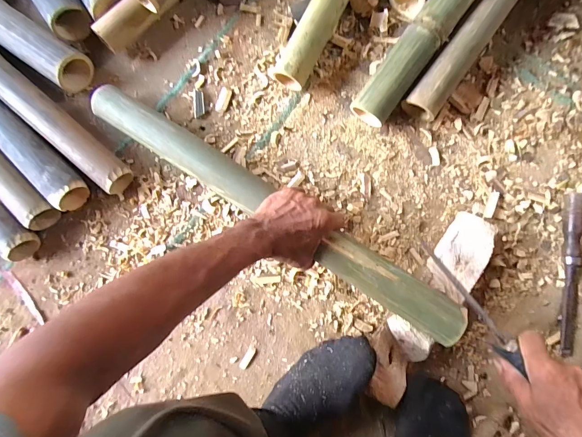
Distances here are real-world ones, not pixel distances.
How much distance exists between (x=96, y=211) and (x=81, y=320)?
0.398m

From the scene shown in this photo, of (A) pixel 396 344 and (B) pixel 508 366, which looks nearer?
(B) pixel 508 366

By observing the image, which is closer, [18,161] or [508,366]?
[508,366]

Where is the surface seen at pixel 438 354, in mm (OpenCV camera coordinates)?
(229, 210, 512)

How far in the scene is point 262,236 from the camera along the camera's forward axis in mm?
407

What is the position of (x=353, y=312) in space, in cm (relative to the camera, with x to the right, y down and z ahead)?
(10.0, 15.0, 53.0)

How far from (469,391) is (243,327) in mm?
357

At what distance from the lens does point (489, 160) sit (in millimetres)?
544

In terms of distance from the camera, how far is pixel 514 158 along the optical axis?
539 millimetres

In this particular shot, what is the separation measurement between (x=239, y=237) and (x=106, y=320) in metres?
0.172

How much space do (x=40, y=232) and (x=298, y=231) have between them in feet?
1.508

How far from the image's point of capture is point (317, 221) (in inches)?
17.27

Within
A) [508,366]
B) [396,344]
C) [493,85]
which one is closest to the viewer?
[508,366]

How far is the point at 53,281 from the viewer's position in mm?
564

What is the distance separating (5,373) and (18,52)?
2.016ft

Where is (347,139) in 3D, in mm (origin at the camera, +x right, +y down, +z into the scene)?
(97, -135, 570)

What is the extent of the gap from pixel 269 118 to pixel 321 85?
0.352 ft

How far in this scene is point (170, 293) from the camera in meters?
0.306

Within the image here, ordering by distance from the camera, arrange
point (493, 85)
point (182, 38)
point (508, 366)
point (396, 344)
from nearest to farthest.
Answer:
point (508, 366), point (396, 344), point (493, 85), point (182, 38)

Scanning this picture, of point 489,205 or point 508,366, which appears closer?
point 508,366

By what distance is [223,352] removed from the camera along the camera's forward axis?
536mm

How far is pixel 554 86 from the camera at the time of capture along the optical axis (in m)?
0.547

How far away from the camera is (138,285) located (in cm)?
28.8
